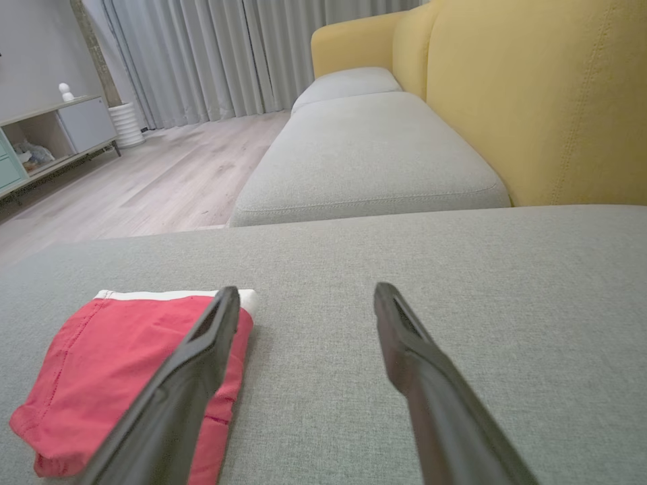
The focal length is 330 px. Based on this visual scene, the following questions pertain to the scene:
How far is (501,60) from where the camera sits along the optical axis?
733 millimetres

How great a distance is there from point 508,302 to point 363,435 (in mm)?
180

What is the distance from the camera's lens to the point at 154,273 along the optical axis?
41.6 cm

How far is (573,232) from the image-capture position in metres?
0.40

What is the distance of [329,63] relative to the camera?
9.262 ft

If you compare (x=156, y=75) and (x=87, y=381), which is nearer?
(x=87, y=381)

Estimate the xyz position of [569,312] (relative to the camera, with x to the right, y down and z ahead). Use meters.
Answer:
(0.209, 0.060, 0.288)

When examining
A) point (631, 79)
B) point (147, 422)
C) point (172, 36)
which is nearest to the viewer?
point (147, 422)

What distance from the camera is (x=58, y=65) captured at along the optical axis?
2.66 metres

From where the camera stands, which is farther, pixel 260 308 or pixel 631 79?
pixel 631 79

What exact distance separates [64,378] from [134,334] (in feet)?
0.19

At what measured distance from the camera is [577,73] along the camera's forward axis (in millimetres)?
508

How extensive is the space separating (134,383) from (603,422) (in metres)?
0.32

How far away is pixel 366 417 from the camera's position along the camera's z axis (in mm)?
226

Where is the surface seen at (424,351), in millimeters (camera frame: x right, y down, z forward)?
(25, 27, 81)

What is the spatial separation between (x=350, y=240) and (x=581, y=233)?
26.4 centimetres

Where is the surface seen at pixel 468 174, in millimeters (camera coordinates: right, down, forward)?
(276, -129, 668)

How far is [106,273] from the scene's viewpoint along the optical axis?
0.44m

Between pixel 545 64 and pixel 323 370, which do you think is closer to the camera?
pixel 323 370

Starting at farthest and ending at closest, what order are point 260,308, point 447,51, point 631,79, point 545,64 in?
point 447,51, point 545,64, point 631,79, point 260,308

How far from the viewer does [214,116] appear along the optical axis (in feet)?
12.41

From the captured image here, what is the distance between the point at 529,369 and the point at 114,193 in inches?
91.43

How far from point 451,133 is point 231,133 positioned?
8.442 ft
